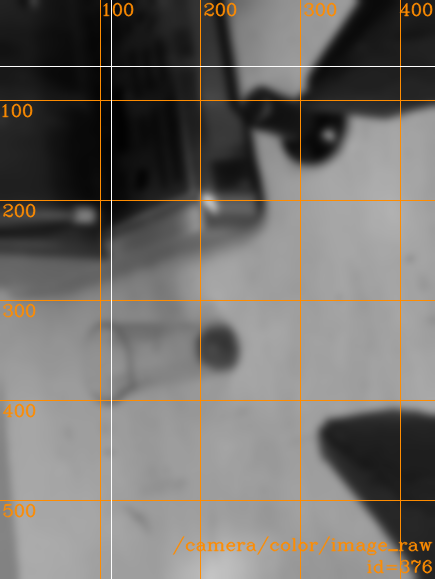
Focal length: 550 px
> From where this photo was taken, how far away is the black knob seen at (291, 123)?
About 34.1 centimetres from the camera.
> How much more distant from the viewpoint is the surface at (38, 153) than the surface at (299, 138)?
6.9 centimetres.
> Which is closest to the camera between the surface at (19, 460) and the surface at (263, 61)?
The surface at (263, 61) is nearer the lens.
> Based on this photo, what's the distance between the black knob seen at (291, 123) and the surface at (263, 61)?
It comes to 10.2 centimetres.
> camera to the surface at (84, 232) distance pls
The depth is 44.5 centimetres.
